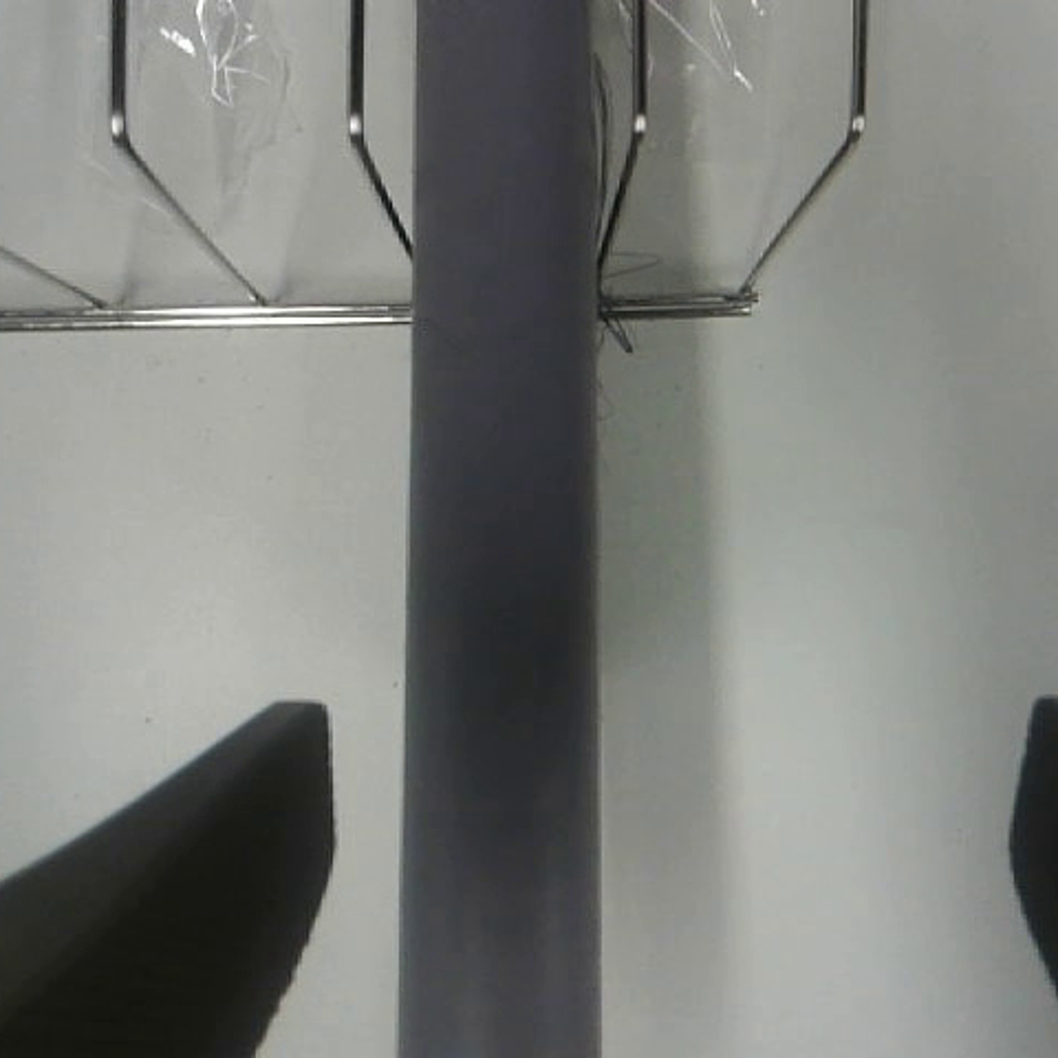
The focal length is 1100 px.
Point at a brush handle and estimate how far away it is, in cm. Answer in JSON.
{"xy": [501, 576], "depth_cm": 15.3}
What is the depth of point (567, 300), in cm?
16.4
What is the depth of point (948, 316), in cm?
27.3
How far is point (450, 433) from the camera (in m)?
0.153
